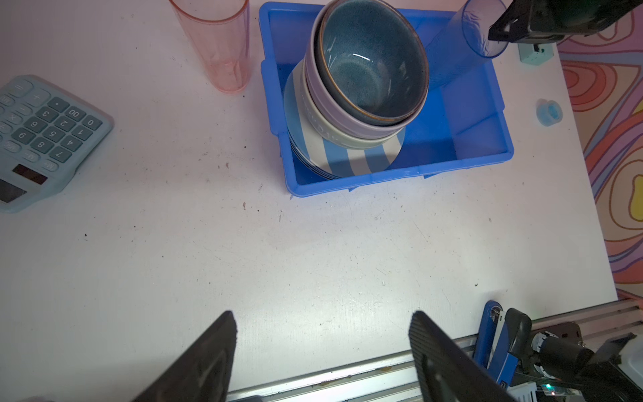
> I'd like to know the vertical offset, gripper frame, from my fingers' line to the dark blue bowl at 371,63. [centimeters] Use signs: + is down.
-10.3
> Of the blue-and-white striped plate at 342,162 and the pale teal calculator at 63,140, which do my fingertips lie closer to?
blue-and-white striped plate
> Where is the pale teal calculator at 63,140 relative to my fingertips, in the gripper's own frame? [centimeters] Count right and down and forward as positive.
[-32.6, -2.1, +22.7]
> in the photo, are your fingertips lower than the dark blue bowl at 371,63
yes
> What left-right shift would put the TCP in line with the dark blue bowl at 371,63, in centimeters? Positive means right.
+7.2
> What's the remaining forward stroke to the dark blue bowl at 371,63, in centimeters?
29.6
